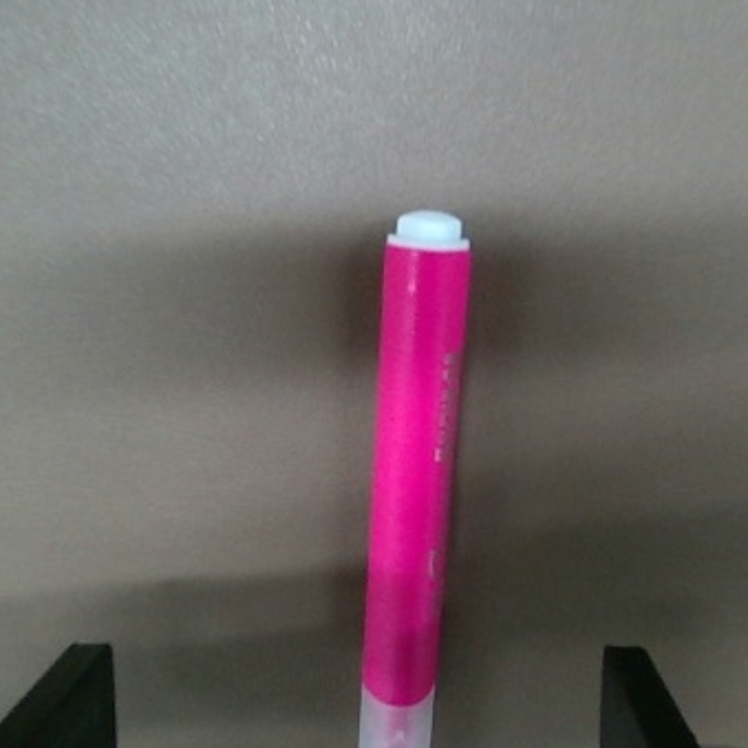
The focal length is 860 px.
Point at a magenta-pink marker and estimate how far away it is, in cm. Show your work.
Location: (429, 248)
Edges: (370, 530), (445, 534)
Span in pixels = sqrt((445 - 370)^2 + (534 - 530)^2) = 75 px
Actual span ≈ 1.4 cm
Depth = focal length * actual span / span in pixels = 860 * 1.4 / 75 = 16.1 cm
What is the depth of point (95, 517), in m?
0.170
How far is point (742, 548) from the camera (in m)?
0.174
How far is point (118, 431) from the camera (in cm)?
16.6
